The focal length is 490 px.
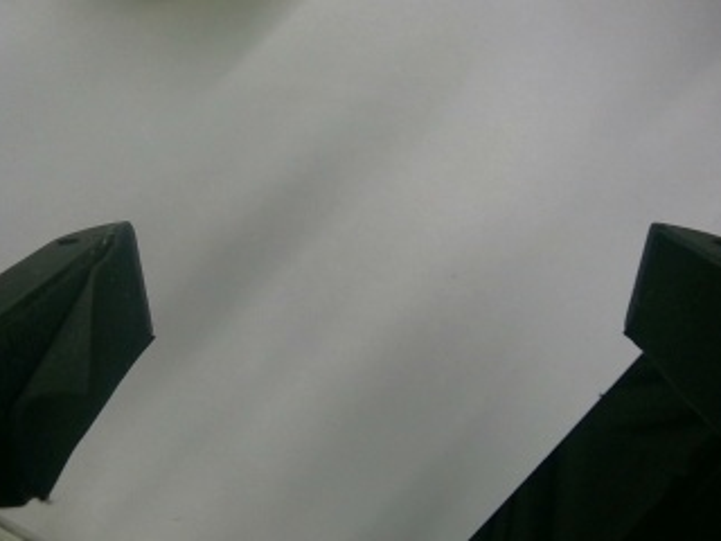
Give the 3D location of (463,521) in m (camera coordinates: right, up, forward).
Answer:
(0.048, -0.118, 0.228)

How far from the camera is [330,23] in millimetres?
180

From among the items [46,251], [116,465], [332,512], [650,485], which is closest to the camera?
[46,251]

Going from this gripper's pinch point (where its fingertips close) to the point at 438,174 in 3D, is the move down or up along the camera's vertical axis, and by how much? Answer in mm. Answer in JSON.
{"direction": "up", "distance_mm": 34}

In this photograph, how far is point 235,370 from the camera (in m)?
0.193

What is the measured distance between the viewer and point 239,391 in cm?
19.5

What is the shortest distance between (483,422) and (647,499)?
0.503 feet

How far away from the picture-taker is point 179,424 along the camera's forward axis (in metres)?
0.191

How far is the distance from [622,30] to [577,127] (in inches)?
1.79

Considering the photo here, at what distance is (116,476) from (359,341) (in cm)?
10.7

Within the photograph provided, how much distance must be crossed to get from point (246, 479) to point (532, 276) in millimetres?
149

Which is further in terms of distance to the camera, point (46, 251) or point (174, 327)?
point (174, 327)

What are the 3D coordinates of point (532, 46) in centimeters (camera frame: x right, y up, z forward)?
(7.1, 9.2, 19.9)

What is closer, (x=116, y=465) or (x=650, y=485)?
(x=116, y=465)

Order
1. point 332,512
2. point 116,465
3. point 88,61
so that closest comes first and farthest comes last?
point 88,61 → point 116,465 → point 332,512

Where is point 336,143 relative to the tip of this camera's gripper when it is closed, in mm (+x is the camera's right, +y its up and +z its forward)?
(-15, 44, 80)

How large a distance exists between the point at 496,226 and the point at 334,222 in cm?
7.0

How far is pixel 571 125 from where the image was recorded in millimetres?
208

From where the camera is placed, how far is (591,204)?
21.7cm

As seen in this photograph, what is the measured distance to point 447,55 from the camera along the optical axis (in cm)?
19.2

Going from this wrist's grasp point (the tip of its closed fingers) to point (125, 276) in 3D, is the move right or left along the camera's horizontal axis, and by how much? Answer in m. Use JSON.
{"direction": "left", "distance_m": 0.046}

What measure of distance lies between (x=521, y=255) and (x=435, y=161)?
0.187 feet

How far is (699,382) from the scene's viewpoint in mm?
77

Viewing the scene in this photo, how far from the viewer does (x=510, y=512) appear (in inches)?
10.29

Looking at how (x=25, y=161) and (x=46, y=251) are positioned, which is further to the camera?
(x=25, y=161)

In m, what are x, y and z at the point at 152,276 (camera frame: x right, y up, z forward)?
(-0.076, -0.002, 0.180)

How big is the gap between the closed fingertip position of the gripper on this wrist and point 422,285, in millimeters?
100
